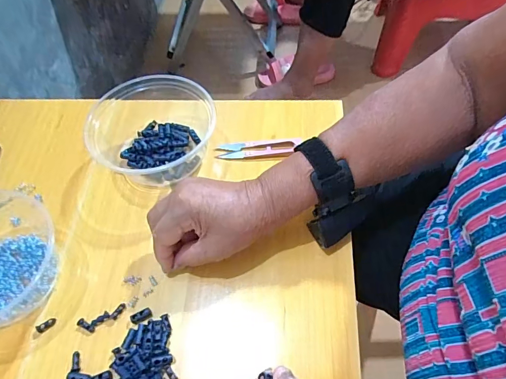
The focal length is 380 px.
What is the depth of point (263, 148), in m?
0.45
